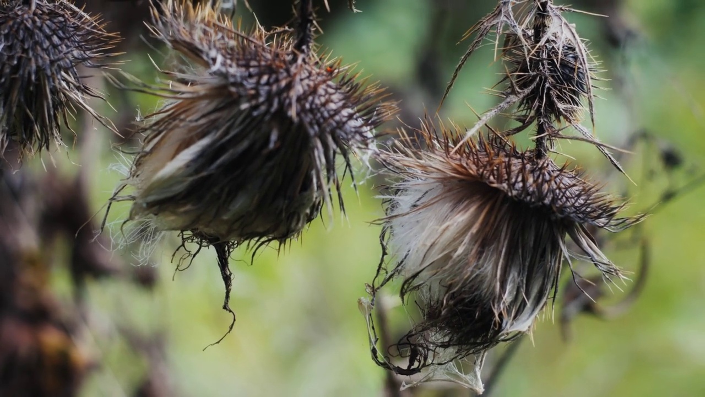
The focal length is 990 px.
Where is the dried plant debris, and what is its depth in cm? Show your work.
Location: (480, 242)
Endpoints: (391, 367), (541, 157)
Size in pixels = √((541 - 391)² + (367 - 157)²) = 258 px
Actual size ≈ 4.3 cm
Depth = focal length · actual size / size in pixels = 990 · 4.3 / 258 = 16.5 cm
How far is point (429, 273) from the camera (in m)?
0.165
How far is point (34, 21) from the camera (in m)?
0.167
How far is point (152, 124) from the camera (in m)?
0.161
